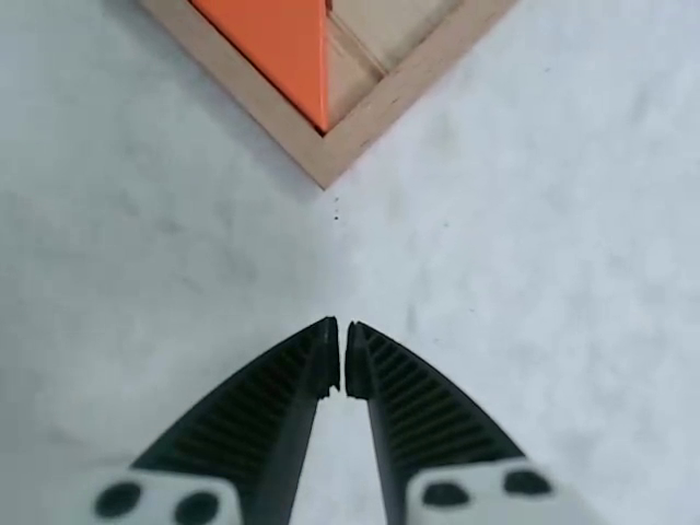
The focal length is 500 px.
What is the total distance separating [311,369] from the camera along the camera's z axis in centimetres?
11.2

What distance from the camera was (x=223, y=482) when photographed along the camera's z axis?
0.081 meters

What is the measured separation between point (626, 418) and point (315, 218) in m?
0.113

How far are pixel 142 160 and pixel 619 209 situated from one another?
0.456 feet

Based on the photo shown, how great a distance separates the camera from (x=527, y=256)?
0.147 meters

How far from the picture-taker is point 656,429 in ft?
0.502

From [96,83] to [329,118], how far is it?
0.223 ft

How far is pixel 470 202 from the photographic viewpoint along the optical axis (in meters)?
0.145

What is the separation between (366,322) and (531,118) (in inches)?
2.97

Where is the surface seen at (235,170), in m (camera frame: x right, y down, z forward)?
(-0.031, -0.025, 0.144)

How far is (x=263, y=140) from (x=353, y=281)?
0.160 ft

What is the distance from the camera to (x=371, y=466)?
0.153 metres

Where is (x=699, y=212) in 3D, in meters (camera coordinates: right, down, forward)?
(0.104, -0.013, 0.146)

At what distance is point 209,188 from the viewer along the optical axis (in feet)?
0.474

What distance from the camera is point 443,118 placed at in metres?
0.142

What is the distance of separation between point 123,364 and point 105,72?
0.085 meters

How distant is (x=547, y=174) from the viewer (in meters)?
0.144

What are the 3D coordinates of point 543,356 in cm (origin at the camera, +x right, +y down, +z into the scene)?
(6.0, 3.0, 15.0)
